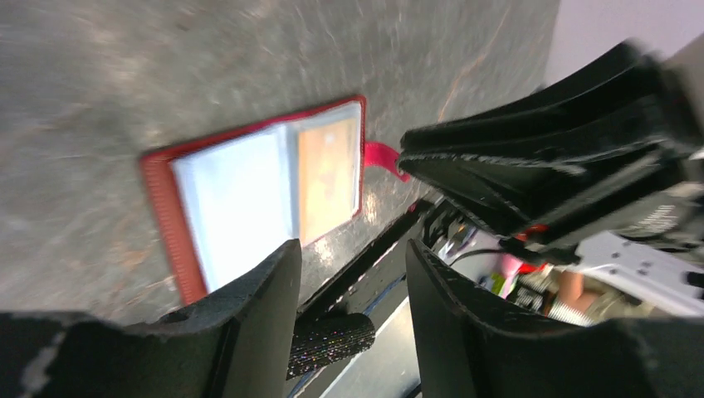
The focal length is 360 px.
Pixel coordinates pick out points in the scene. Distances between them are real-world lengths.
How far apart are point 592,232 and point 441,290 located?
0.137 meters

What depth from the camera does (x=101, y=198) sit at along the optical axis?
0.532 feet

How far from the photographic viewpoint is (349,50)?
244mm

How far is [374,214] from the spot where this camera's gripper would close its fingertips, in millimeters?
199

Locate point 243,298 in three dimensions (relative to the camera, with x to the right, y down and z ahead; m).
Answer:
(-0.027, 0.023, 0.084)

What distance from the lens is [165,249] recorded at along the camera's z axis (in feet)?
0.641

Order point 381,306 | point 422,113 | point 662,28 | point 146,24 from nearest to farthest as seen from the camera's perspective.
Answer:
1. point 146,24
2. point 422,113
3. point 381,306
4. point 662,28

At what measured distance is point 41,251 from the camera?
0.499 feet

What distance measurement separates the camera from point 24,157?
13.7cm

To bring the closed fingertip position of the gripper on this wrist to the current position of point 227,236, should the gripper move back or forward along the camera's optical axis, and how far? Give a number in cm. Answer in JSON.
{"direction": "forward", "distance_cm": 6.2}

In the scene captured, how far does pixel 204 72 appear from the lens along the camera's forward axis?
0.176 m

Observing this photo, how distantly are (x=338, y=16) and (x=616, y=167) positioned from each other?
0.577 feet

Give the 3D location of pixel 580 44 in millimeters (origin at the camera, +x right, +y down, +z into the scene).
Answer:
(351, -247, 562)

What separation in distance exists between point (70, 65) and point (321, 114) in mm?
131

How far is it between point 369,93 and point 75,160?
0.630 ft

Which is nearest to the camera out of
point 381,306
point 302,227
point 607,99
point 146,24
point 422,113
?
point 146,24

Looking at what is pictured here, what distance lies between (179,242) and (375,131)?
0.173 m

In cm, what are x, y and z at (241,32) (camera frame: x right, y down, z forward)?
(-6.0, -8.6, 18.2)

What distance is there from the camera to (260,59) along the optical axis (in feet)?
0.643

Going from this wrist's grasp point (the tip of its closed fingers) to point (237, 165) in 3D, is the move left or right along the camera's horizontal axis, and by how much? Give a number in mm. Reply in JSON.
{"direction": "left", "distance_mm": 65}

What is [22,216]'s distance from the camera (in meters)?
0.143

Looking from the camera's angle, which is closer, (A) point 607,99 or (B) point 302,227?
(A) point 607,99

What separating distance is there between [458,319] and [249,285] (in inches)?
2.07

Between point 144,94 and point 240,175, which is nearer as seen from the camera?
point 144,94

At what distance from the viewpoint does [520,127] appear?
0.193 meters

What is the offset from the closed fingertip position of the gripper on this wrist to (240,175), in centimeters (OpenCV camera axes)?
(-6.5, -3.3, 5.4)

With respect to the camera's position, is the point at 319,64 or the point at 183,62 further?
the point at 319,64
